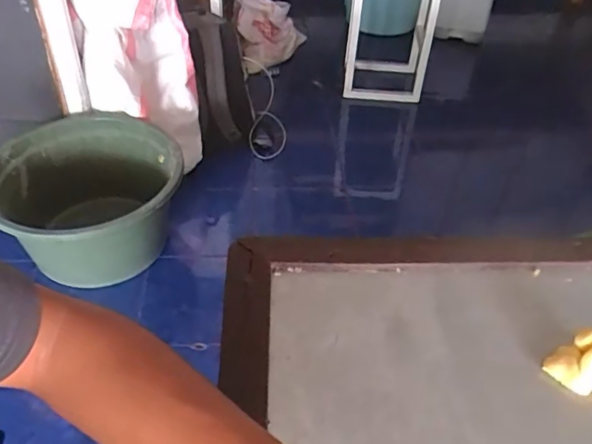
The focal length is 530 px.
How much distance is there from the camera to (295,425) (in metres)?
0.371

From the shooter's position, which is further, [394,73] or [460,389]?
[394,73]

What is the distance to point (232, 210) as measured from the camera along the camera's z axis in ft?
6.696

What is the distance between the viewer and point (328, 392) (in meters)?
0.391

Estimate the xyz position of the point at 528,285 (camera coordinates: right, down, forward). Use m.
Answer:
(0.202, 0.055, 0.476)

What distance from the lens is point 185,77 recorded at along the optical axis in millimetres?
1582

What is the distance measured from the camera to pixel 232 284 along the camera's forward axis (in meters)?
0.451

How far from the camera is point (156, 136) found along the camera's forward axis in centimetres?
146.6

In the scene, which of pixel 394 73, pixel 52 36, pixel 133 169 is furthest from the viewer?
pixel 394 73

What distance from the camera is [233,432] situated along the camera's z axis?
295 millimetres

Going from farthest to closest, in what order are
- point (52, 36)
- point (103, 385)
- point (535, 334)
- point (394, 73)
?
point (394, 73), point (52, 36), point (535, 334), point (103, 385)

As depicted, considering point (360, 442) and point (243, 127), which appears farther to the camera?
point (243, 127)

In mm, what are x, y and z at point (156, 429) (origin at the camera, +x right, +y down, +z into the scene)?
(-82, 122, 311)

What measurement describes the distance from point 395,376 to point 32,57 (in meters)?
1.365

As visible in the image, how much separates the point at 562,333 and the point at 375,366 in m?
0.158

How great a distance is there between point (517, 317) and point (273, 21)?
2.080 metres

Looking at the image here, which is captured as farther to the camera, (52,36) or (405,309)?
(52,36)

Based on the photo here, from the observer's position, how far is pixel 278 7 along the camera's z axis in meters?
2.220

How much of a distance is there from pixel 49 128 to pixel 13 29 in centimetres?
29.0

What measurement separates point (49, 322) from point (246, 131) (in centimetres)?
157.3

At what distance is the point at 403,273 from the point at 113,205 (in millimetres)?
1233

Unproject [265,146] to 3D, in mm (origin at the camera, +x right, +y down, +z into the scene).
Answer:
(-116, -284, 2022)

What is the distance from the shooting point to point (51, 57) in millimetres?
1380
